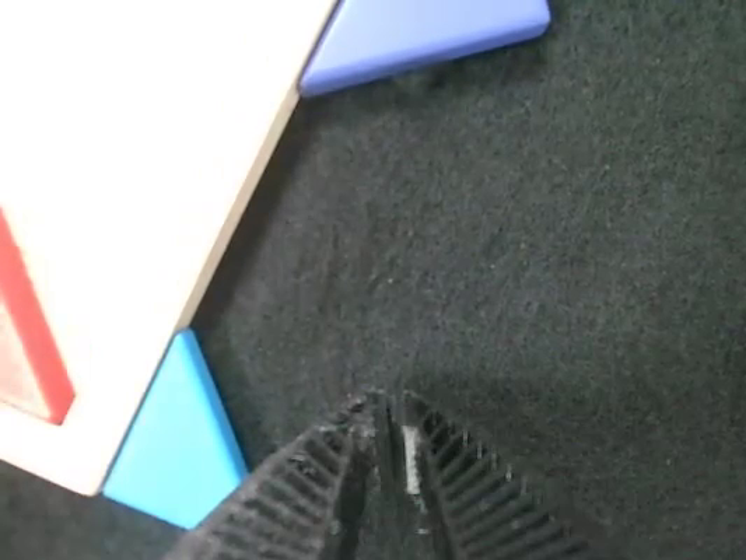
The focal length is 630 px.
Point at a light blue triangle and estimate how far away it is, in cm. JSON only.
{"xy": [170, 436], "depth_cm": 12.2}
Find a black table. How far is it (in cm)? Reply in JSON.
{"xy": [672, 210], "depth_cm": 13.3}
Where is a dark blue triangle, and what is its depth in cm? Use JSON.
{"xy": [421, 34], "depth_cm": 11.6}
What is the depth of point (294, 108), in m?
0.13
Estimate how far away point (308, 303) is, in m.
0.13
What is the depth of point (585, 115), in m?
0.13
